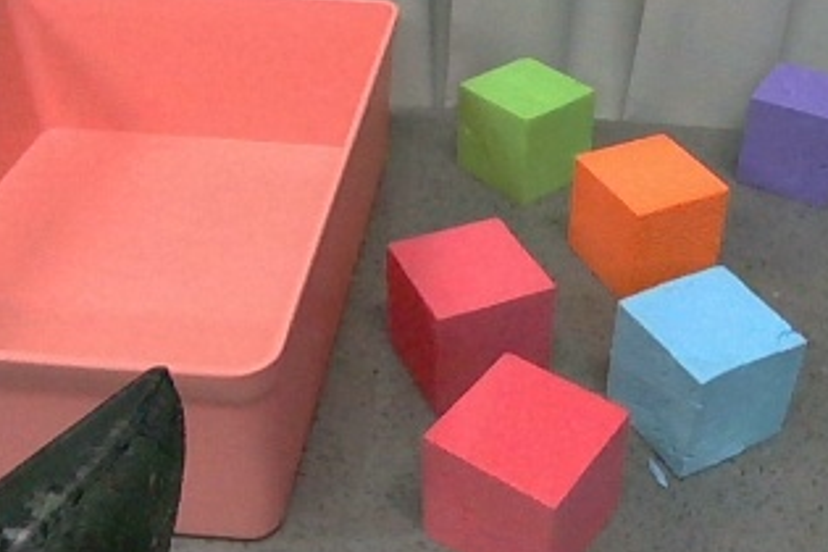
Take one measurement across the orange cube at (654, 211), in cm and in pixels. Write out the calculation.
Actual size ≈ 9.3 cm
Endpoints: (568, 233), (726, 194)
Size in pixels = √((726 − 568)² + (233 − 194)²) = 163 px
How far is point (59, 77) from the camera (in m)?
0.662
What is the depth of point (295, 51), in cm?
64.9
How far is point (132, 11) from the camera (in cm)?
63.7
